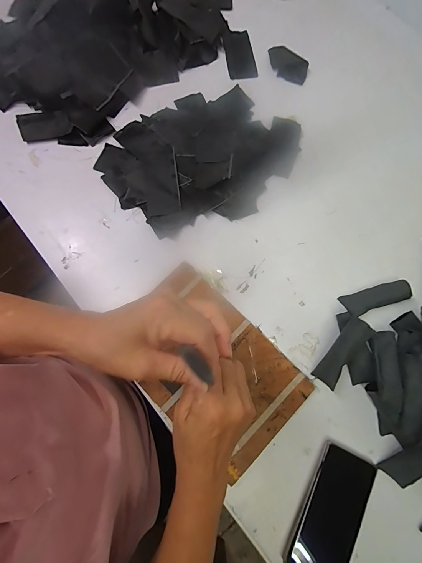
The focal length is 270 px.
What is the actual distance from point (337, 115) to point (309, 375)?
0.481 m

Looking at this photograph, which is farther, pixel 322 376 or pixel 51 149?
pixel 51 149

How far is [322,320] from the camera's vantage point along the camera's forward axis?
42.7 centimetres

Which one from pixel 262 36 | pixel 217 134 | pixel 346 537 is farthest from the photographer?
pixel 262 36

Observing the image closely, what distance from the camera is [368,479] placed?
0.368 metres

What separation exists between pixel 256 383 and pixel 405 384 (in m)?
0.197

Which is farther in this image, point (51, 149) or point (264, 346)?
point (51, 149)

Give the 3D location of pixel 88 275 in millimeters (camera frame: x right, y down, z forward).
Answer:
(-200, -10, 444)

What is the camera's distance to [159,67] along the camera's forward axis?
0.527 metres

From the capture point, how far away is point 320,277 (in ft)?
1.462

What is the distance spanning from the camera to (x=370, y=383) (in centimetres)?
40.0

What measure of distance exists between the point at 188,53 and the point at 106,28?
0.506ft

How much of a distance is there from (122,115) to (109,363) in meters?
0.495

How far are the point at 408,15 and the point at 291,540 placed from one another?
39.74 inches

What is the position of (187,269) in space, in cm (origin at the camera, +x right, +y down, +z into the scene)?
(-3.6, -1.9, 42.9)

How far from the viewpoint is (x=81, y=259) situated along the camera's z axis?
0.449 metres

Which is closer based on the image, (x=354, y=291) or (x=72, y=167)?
(x=354, y=291)

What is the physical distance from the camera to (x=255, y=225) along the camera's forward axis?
465 mm

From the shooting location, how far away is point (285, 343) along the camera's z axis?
1.383 ft

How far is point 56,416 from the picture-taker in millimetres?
262

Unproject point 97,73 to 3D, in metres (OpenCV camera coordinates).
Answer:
(-0.194, -0.355, 0.467)

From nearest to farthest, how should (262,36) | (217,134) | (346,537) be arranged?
(346,537), (217,134), (262,36)

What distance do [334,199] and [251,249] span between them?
0.180m
